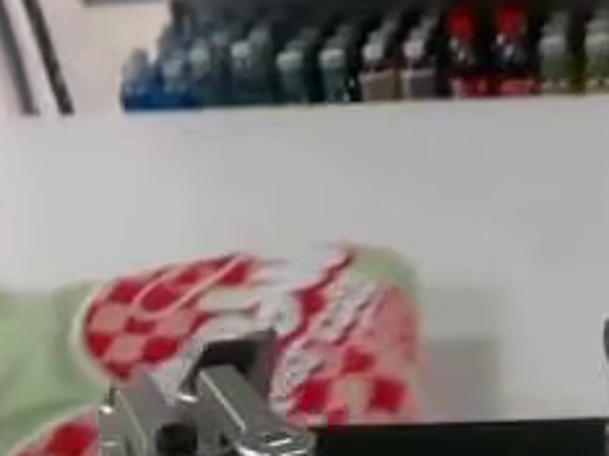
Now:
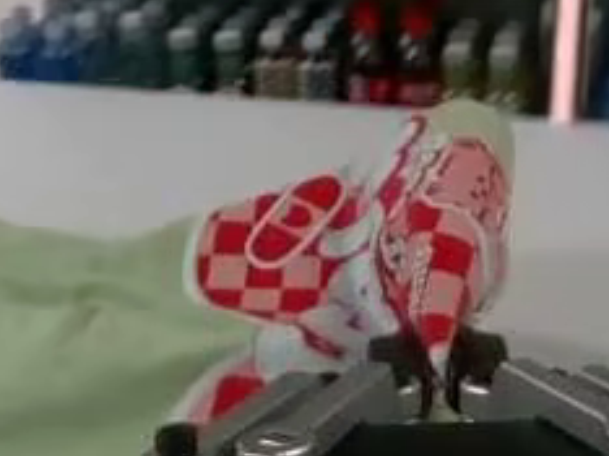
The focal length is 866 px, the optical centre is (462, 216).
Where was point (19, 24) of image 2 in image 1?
[138, 66]
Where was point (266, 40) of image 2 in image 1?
[369, 54]
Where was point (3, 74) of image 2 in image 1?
[127, 110]
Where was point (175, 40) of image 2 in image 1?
[283, 63]
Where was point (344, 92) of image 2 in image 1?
[447, 94]
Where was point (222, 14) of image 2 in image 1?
[323, 34]
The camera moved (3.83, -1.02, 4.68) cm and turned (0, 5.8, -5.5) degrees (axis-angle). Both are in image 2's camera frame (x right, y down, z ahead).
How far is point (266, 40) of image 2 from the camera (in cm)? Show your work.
In image 1: (369, 54)
Lens distortion: small
Without the rotation = (369, 54) rotated by (0, -5.8, 5.5) degrees = (296, 39)
Parallax in x = 296 - 266 = 30 px
Pixels from centre = 296 - 462 = -166 px
Depth = (focal length · move right - pixels from centre · move ahead) / parallax = (866 · 3.83 - (-166) · 4.68) / 30 = (3316.78 - (-776.88)) / 30 = 4093.66 / 30 = 136.5 cm
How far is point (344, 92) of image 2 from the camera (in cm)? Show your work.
In image 1: (447, 94)
Lens distortion: small
Without the rotation = (447, 94) rotated by (0, -5.8, 5.5) degrees = (371, 88)
Parallax in x = 371 - 344 = 27 px
Pixels from centre = 371 - 462 = -91 px
Depth = (focal length · move right - pixels from centre · move ahead) / parallax = (866 · 3.83 - (-91) · 4.68) / 27 = (3316.78 - (-425.88)) / 27 = 3742.66 / 27 = 138.6 cm
